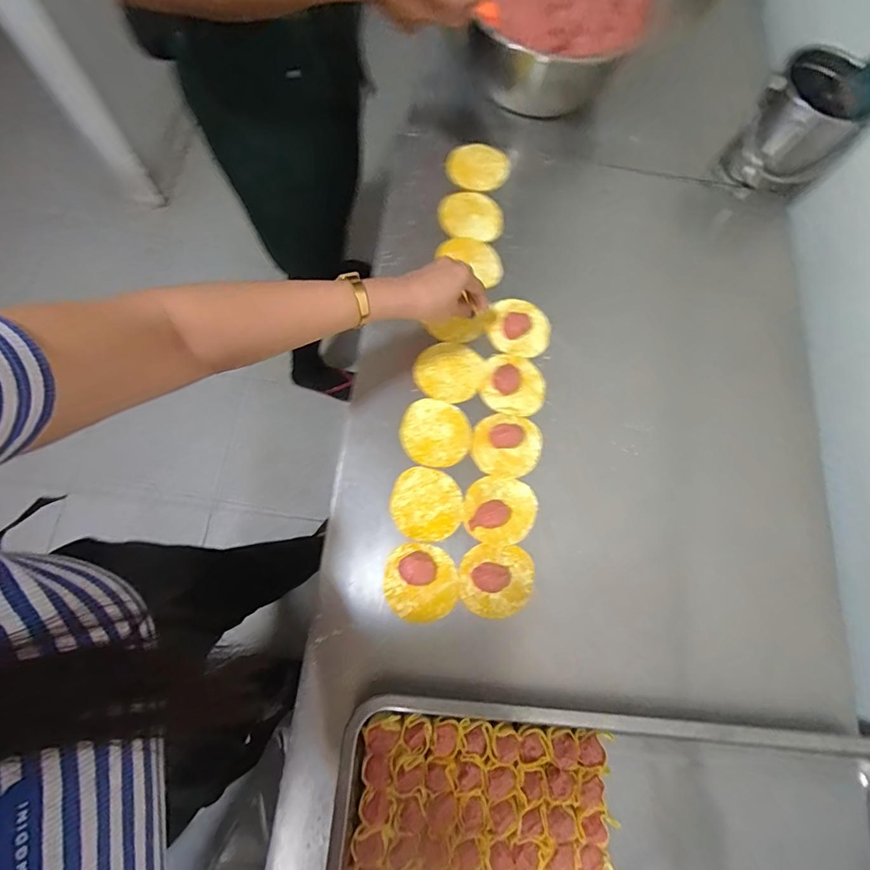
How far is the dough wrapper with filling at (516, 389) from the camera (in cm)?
59.2
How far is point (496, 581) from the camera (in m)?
0.503
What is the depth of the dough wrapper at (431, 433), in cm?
57.1
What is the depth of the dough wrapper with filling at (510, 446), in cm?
56.6
